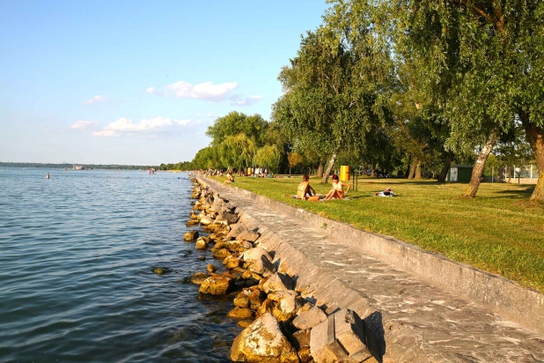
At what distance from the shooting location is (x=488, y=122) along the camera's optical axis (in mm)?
17141

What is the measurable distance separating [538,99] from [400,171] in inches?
2618

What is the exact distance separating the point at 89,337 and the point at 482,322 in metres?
5.78

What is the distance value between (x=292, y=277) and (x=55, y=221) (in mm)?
16778

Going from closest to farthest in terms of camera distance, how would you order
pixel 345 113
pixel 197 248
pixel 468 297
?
pixel 468 297, pixel 197 248, pixel 345 113

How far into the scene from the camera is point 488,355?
4.26m

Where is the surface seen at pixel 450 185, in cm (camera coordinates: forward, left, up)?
(3856, -1614, -36)

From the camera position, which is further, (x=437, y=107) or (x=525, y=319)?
(x=437, y=107)

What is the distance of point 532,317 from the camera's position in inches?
196

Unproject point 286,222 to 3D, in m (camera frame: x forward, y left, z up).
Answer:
(15.20, -0.52, -1.46)

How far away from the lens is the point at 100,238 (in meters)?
16.5

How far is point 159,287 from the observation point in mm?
9680

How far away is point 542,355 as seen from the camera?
421 cm

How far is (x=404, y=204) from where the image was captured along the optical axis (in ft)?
56.9

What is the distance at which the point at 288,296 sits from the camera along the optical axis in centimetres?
706

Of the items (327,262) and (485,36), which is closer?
(327,262)

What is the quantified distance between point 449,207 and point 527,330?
12352 millimetres

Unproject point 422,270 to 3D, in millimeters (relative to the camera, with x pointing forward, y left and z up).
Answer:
(7246, -2569, -1506)

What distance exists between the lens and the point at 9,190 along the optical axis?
47.8 meters

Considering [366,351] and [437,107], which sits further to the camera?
[437,107]

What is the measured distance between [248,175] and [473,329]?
74.2m

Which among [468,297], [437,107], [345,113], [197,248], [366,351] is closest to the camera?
[366,351]

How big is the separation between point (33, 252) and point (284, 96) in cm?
4729
